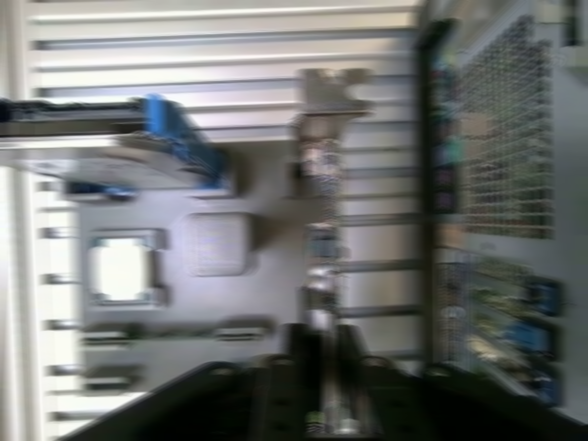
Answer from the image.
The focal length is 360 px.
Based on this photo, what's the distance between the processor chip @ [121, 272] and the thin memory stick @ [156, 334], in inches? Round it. 2 inches
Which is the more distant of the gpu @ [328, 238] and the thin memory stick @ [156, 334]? the thin memory stick
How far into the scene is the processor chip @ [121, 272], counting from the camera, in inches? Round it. 11 inches
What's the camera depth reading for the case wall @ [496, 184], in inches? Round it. 8 inches
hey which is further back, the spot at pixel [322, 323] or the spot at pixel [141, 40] the spot at pixel [141, 40]
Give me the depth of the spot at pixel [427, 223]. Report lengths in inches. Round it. 11 inches
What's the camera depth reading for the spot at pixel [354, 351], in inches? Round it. 5 inches
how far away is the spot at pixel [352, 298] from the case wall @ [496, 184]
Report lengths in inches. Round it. 6 inches
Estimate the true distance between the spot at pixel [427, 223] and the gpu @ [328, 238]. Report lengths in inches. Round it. 6 inches
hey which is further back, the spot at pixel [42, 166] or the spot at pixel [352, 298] the spot at pixel [352, 298]
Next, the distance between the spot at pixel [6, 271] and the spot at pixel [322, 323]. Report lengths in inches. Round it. 12 inches
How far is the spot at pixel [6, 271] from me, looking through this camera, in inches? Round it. 12 inches
